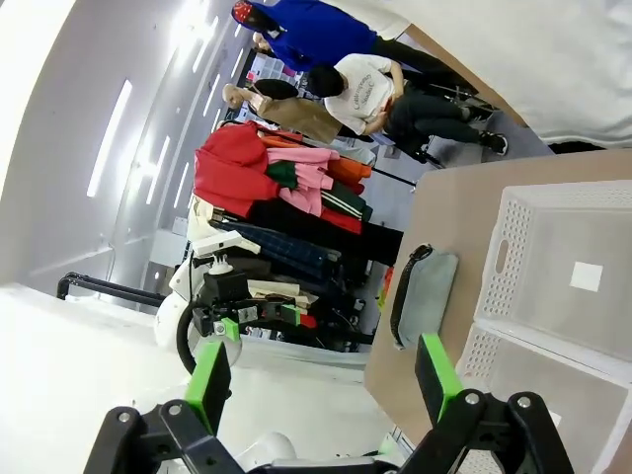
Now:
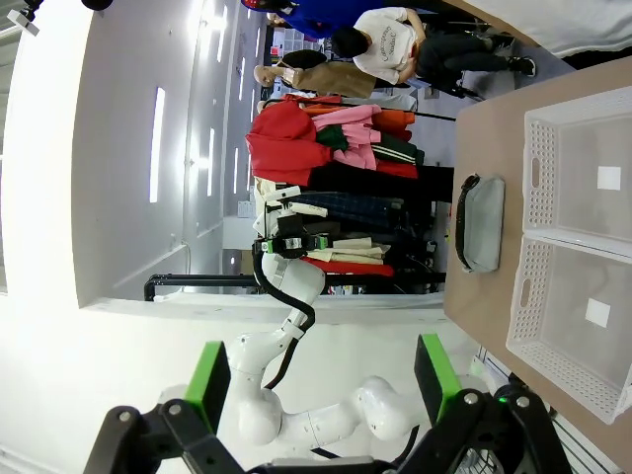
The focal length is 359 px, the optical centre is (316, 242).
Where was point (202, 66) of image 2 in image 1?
[176, 71]
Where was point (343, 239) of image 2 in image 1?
[270, 280]
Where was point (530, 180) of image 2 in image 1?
[494, 263]
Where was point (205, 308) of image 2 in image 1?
[115, 321]
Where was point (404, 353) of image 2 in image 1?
[312, 409]
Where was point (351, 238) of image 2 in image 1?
[279, 281]
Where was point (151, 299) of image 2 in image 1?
[63, 298]
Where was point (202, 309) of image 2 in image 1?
[112, 321]
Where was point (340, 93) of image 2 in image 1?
[302, 132]
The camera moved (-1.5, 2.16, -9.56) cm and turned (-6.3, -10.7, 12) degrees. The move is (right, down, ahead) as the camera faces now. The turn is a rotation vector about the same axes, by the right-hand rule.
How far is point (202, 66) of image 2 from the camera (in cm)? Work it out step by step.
Same point in image 1: (176, 71)
Lens distortion: too large to triangulate
Estimated depth ≈ 381.1 cm
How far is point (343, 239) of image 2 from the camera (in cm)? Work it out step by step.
Same point in image 1: (270, 280)
Lens distortion: small
With the camera's turn undone = (270, 280) rotated by (6.3, 10.7, -12) degrees = (342, 242)
Disparity in y = 242 − 239 = 3 px, too small to triangulate
Estimated depth ≈ 196.6 cm
